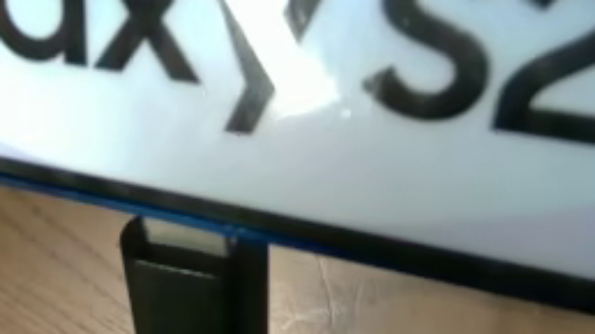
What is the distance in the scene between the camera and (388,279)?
29.2cm

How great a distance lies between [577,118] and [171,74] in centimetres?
2.2

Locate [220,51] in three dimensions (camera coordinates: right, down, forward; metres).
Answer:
(-0.004, -0.006, 0.043)

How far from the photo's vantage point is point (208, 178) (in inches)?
1.80

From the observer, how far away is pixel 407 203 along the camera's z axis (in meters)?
0.043

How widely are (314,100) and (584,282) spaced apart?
0.68 inches

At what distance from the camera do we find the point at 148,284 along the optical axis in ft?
0.263

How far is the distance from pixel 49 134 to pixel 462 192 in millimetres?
26

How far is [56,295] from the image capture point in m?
0.328

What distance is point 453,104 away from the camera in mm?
40

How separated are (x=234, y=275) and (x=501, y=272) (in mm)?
40

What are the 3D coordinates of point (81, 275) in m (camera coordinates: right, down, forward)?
(-0.097, 0.048, 0.324)

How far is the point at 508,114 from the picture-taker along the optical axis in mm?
40

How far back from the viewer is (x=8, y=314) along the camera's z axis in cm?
33.6

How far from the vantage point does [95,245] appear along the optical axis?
32.1cm

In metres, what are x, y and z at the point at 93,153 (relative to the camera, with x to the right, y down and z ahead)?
(-0.013, -0.001, 0.047)
